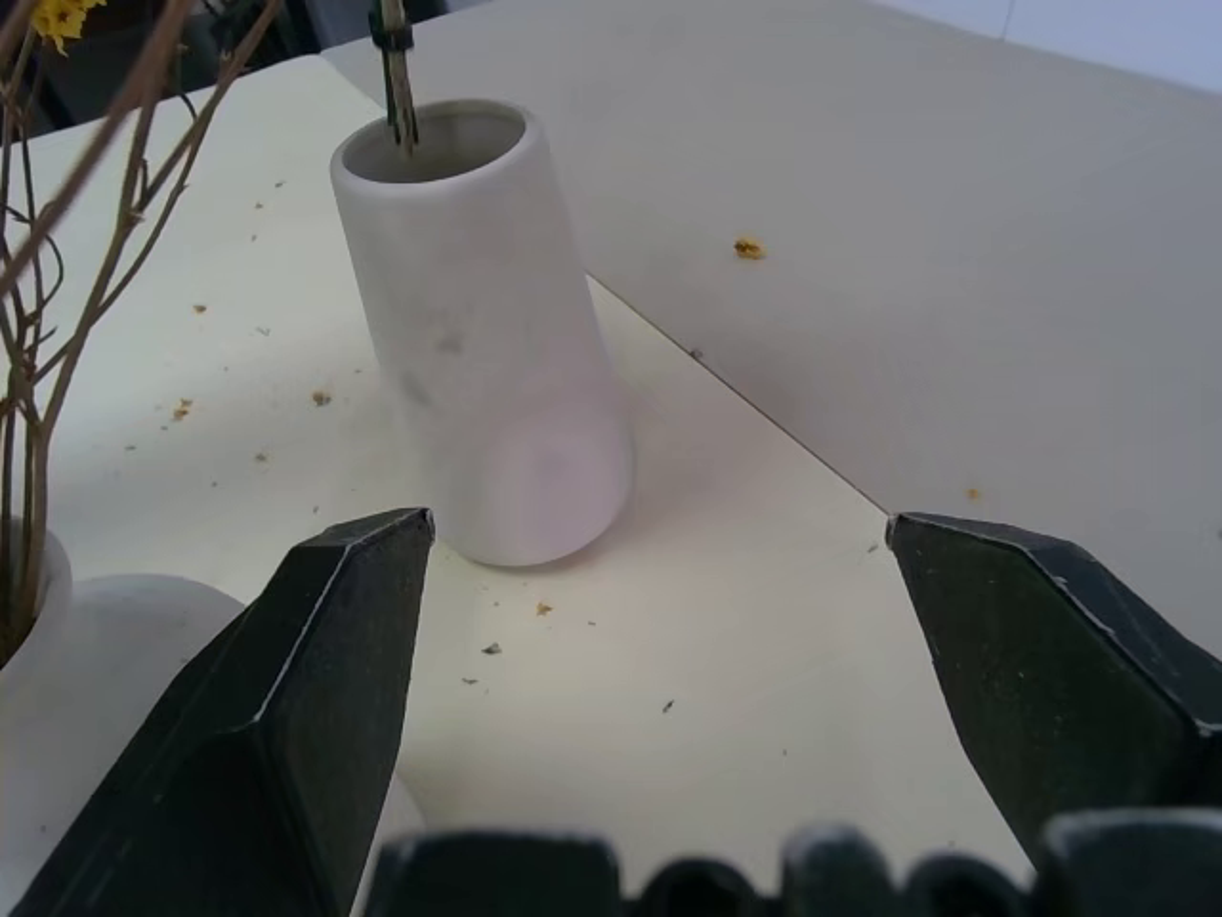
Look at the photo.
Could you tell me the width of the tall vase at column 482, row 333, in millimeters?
65 mm

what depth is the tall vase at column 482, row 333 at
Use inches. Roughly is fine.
8 in

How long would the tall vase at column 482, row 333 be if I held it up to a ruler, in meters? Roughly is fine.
0.15 m

